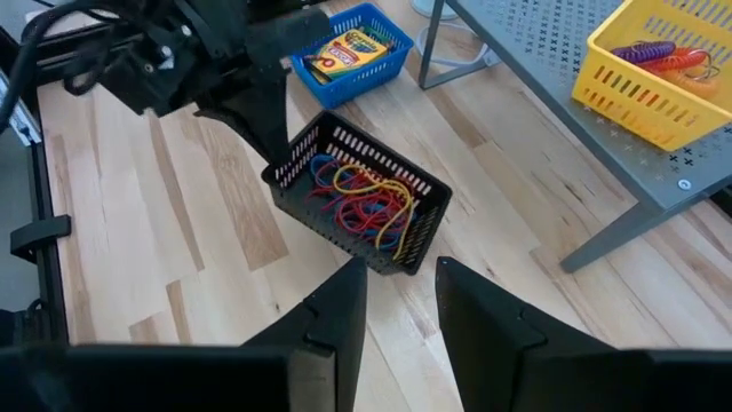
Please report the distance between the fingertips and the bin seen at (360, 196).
I'd put it at 28.8 centimetres.

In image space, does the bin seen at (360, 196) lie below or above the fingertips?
The bin seen at (360, 196) appears above the fingertips in the photo.

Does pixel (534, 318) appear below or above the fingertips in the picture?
In the picture, pixel (534, 318) is below the fingertips.

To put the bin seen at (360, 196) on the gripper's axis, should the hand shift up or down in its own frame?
The gripper should go down.

